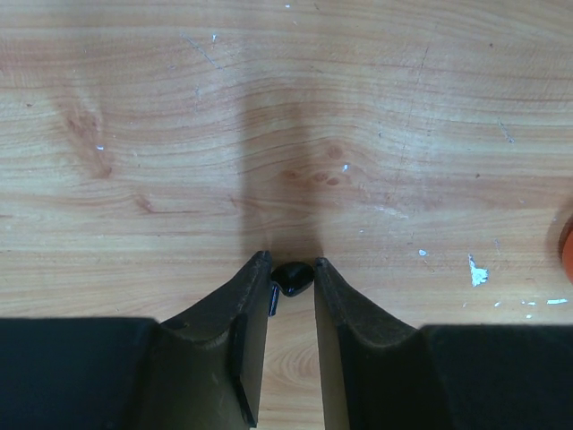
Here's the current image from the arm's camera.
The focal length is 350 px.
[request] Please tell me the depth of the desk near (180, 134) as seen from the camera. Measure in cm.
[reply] 12.8 centimetres
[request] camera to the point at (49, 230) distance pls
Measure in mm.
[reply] 148 millimetres
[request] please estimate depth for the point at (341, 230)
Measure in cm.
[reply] 14.4 centimetres
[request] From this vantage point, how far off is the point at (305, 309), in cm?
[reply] 16.4 centimetres
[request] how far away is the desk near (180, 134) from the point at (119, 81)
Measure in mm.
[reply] 26 millimetres
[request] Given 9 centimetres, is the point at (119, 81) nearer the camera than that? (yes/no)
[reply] No
